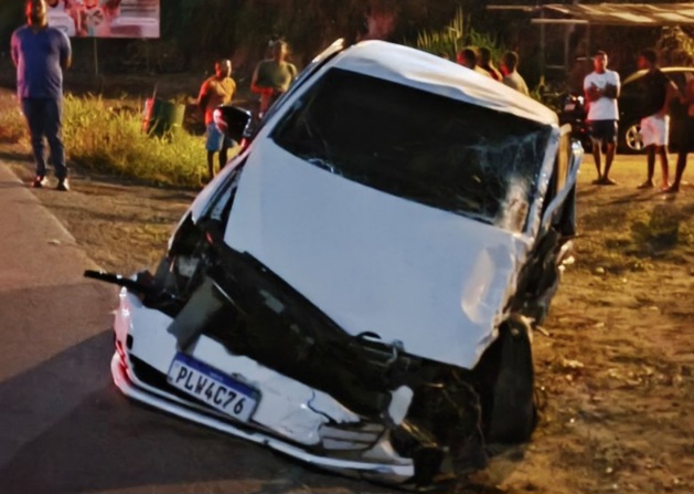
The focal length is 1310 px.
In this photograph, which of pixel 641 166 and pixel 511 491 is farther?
pixel 641 166

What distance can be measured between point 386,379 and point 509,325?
837 mm

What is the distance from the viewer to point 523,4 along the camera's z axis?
2778 cm

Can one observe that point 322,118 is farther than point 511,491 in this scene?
Yes

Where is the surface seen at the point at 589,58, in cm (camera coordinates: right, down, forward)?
(421, -327, 2273)

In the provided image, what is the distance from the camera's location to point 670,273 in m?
10.5

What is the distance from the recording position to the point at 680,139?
14.3 meters

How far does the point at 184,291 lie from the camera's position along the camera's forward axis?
6.23 metres

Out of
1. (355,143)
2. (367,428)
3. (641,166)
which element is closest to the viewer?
(367,428)

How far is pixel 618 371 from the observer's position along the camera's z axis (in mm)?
7680

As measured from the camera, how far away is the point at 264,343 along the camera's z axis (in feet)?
19.1

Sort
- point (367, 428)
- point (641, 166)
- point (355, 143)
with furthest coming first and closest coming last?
point (641, 166)
point (355, 143)
point (367, 428)

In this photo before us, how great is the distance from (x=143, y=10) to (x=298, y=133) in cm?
2088

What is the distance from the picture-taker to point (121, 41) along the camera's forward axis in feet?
102

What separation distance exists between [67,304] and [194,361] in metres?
2.70

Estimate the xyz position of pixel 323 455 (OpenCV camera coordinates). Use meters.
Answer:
(-0.10, 0.89, 5.63)

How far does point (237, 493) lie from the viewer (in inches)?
220

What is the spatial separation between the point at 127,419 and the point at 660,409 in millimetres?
2815

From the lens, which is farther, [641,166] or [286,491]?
[641,166]

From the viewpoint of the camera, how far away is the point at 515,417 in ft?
20.7

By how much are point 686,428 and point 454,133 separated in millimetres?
1941

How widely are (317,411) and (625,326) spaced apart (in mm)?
3710

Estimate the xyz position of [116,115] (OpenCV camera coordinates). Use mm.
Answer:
(-2869, -1634, 16328)
